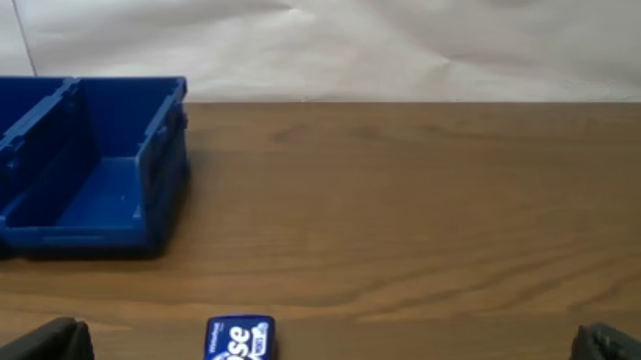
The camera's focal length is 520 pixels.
Could you estimate how far the spot at pixel (68, 357) is from the camera? I need it in cm. Digits only.
9.4
Guess how far the spot at pixel (63, 348) is from the lens. I need it in cm. Digits only.
9.2
More than 100 cm between the camera and the spot at pixel (440, 120)? Reply YES or NO.
NO.
When you look at this picture and think about how far things are from the camera, which would you say is nearer, the spot at pixel (80, 44) or the spot at pixel (91, 236)?
spot at pixel (91, 236)
Find the distance between the spot at pixel (80, 44) and the spot at pixel (338, 250). I need it in cm. Digits only.
38.3
What's the z-distance of the spot at pixel (338, 250) from the camera? I need it in cm. Digits only.
38.5
Depth to the spot at pixel (203, 189), please. I need it in cm. Digits only.
45.4
